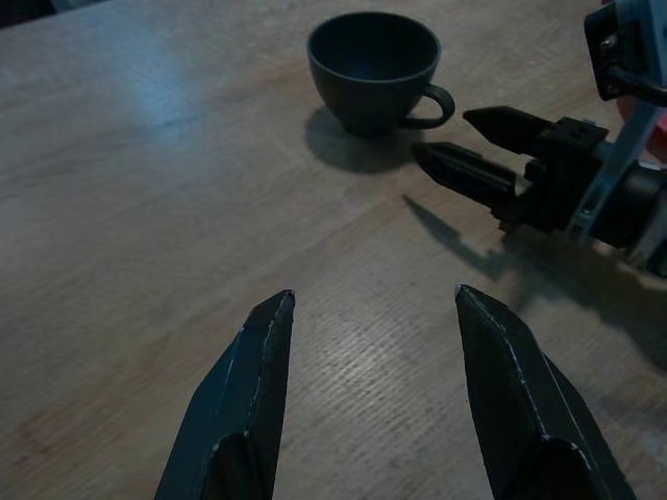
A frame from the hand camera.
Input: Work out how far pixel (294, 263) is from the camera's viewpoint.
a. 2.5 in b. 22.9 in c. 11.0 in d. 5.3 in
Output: c
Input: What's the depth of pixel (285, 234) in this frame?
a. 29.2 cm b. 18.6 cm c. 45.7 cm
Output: a
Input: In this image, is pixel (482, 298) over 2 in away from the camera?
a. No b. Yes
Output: b
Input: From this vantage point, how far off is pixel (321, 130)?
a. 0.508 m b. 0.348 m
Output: b
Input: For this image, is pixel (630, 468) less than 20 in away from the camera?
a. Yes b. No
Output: a
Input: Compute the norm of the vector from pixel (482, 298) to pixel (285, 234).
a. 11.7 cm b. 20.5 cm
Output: b
